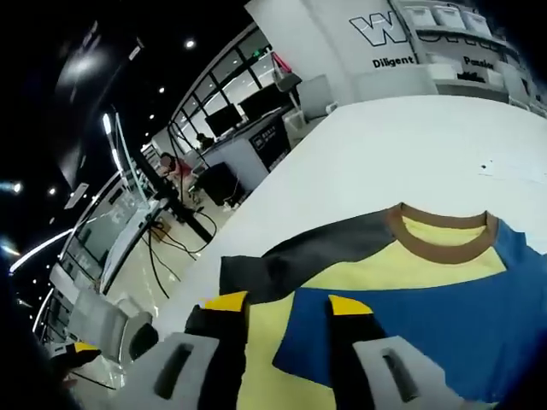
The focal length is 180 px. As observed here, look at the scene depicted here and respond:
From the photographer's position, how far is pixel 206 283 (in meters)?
0.24

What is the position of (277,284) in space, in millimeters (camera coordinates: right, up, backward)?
(-7, -74, -176)

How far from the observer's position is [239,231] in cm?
27.2

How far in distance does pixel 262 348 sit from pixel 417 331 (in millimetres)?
130

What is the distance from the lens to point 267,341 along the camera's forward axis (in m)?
0.14

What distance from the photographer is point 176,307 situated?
0.764ft

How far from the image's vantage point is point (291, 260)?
187 millimetres

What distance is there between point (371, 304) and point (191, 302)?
0.804ft

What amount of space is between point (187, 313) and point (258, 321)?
0.14 meters

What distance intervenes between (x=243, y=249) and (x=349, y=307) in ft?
0.58

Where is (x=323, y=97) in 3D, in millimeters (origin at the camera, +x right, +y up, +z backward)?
(407, 1186, -1541)

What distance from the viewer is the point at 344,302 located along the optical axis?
9.6 cm

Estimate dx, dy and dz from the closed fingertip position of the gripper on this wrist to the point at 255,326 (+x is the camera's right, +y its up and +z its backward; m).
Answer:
(-0.040, -0.057, -0.024)

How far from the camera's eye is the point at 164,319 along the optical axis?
230 millimetres

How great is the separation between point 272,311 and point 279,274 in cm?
4.1

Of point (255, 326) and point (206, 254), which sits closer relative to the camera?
point (255, 326)

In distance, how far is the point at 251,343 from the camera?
0.14 meters

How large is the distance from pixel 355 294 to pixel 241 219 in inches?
8.55

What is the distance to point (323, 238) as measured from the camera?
0.604 ft

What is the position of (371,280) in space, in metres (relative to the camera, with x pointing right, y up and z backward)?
(0.074, -0.057, -0.132)

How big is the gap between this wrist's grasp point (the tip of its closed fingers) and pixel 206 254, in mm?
210
